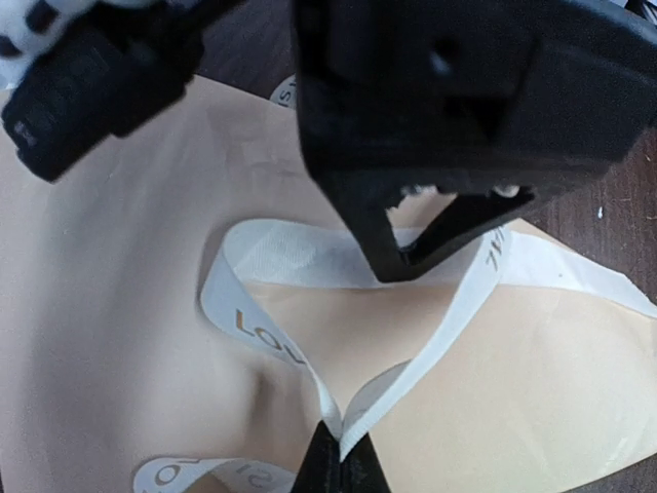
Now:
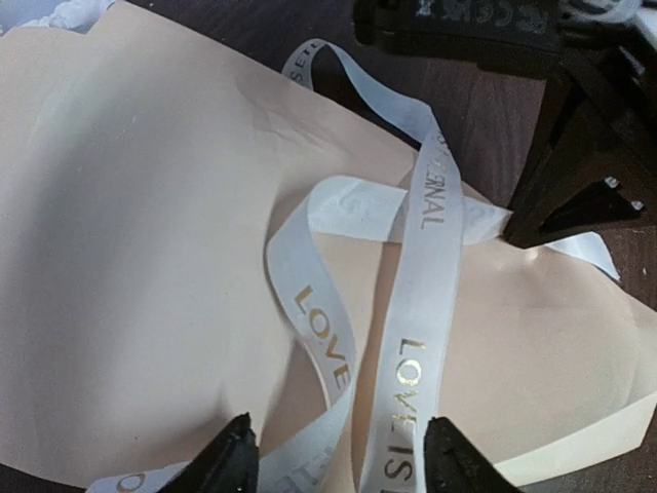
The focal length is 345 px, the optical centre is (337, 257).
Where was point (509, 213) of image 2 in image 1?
moved
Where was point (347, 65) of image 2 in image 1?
hidden
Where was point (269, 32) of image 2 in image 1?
[252, 55]
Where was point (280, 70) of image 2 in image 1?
[265, 94]
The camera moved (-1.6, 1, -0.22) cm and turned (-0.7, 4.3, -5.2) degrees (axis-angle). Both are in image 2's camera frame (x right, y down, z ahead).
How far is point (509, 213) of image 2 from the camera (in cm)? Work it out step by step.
Match in image 1: it moved, so can't triangulate
Depth ≈ 14.2 cm
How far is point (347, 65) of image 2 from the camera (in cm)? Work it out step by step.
Match in image 1: hidden, so can't triangulate
Depth ≈ 21.6 cm
